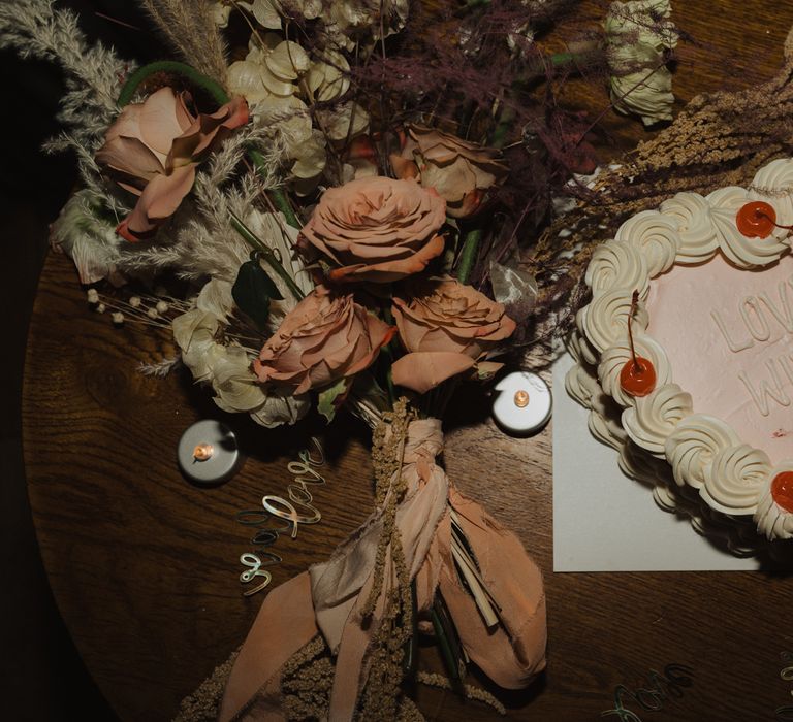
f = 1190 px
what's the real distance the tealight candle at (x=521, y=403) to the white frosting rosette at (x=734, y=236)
roughly 6.1 inches
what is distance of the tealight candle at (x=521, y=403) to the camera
That's 27.9 inches.
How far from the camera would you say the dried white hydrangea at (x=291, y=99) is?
25.6 inches.
